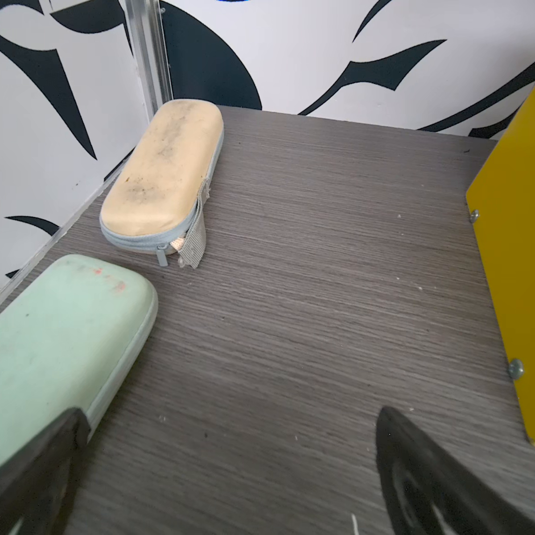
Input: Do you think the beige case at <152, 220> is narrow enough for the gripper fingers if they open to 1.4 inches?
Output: No
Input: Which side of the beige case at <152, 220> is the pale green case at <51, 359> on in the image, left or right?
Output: Left
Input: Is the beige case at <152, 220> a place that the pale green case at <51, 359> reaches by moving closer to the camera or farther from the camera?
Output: Farther
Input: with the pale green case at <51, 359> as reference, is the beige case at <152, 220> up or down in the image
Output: Up
